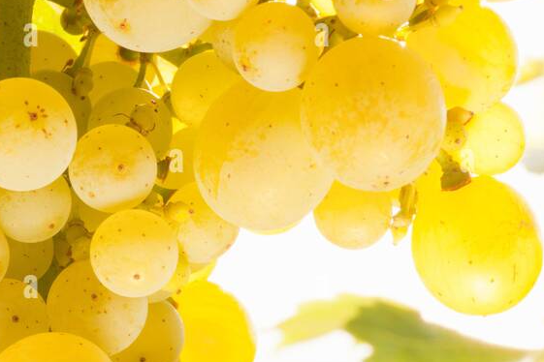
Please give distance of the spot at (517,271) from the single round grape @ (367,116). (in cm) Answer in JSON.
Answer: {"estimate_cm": 3.3}
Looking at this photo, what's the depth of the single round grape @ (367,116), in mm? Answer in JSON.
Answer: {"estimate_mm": 205}
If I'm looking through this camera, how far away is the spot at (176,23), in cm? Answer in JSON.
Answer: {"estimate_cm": 21.9}
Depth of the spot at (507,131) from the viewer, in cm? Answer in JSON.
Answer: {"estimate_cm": 24.0}
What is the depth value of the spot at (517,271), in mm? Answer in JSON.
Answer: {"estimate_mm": 229}
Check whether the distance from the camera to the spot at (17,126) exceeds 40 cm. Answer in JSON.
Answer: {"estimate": false}
